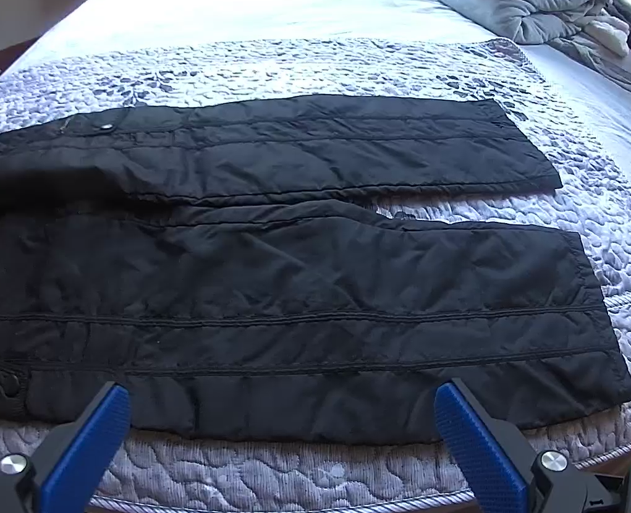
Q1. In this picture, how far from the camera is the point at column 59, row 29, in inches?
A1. 31.0 inches

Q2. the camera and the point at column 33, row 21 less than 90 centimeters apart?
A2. No

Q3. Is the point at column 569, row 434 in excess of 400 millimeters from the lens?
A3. No

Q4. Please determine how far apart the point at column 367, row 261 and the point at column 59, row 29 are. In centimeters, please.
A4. 114.9 centimeters

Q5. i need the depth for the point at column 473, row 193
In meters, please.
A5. 0.399 meters

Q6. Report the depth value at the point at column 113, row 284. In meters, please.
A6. 0.289 meters

